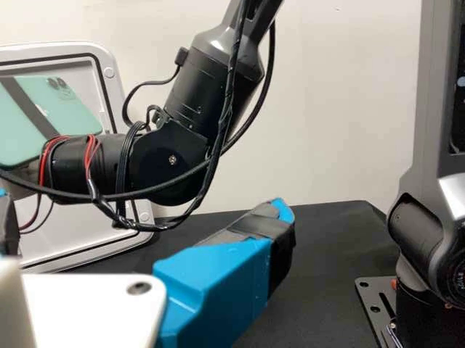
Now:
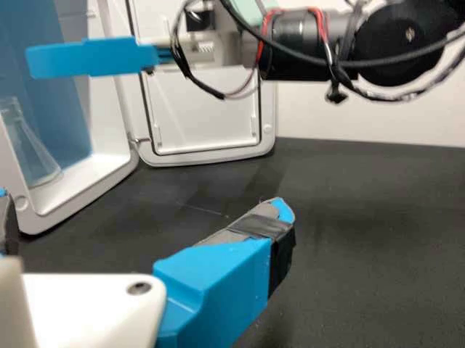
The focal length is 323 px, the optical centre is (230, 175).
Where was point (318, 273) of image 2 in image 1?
out of view
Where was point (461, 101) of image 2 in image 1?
[317, 164]
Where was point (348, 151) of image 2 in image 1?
[231, 223]
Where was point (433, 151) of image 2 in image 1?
[304, 211]
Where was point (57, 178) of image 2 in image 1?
out of view
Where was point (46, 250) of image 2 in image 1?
out of view
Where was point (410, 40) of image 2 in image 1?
[175, 164]
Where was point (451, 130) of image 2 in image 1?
[316, 189]
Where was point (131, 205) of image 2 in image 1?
out of view
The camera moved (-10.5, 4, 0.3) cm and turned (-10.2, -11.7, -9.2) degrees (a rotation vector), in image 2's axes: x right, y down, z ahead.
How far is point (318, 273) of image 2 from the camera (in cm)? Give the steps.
Same point in image 1: out of view, so can't triangulate
Depth by eye: about 34.3 cm
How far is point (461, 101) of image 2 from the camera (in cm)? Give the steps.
Same point in image 1: (317, 164)
Lens distortion: too large to triangulate
Depth by eye: about 61.9 cm
